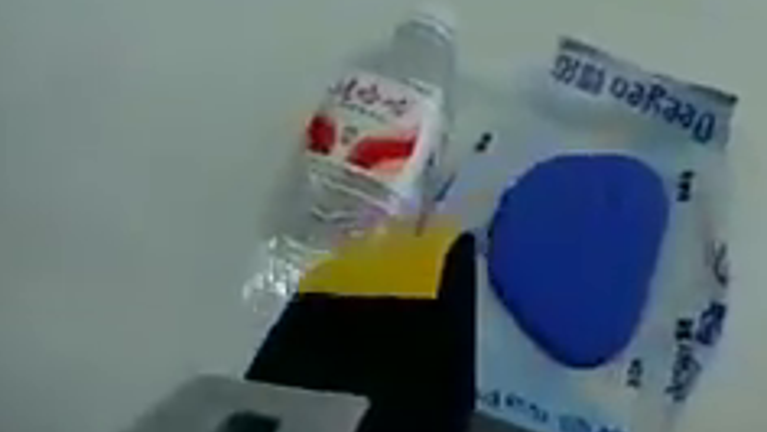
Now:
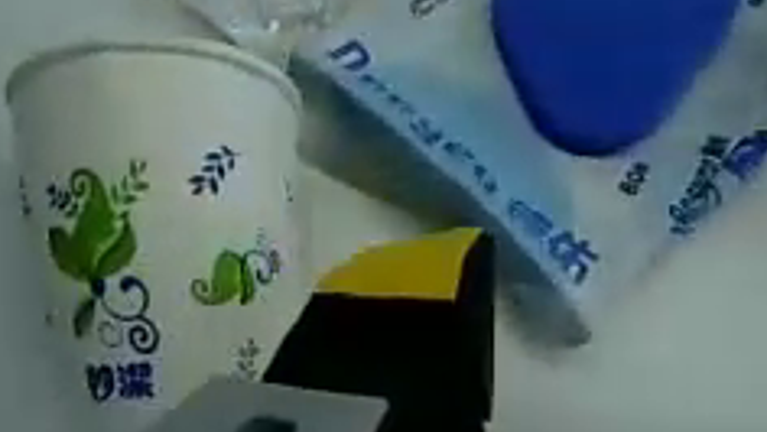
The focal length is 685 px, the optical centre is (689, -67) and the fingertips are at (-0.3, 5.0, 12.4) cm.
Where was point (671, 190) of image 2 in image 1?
[662, 373]
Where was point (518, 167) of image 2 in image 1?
[555, 393]
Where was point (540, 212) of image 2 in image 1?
[581, 418]
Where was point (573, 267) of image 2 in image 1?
out of view
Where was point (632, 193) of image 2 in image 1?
[637, 385]
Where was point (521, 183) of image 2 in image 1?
[562, 404]
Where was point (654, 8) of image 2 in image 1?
[606, 232]
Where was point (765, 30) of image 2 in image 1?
[695, 221]
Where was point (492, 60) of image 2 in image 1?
[505, 319]
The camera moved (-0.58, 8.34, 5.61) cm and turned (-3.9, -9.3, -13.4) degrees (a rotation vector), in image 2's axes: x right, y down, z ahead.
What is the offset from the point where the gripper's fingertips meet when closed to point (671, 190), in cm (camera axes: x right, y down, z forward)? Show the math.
Same point in image 1: (662, 373)
Lens distortion: too large to triangulate
Depth ≈ 19.5 cm
Right of the camera ≈ -0.5 cm
Down from the camera ≈ 7.7 cm
Offset = (right, down, depth) − fingertips = (-0.5, 7.7, 19.5) − (-0.3, 5.0, 12.4) = (-0.2, 2.7, 7.1) cm
Between the fingers? no
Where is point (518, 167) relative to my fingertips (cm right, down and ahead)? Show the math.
Same point in image 1: (555, 393)
Lens distortion: too large to triangulate
Depth ≈ 17.9 cm
Right of the camera ≈ -4.8 cm
Down from the camera ≈ 6.5 cm
Offset = (right, down, depth) − fingertips = (-4.8, 6.5, 17.9) − (-0.3, 5.0, 12.4) = (-4.5, 1.5, 5.5) cm
Between the fingers? no
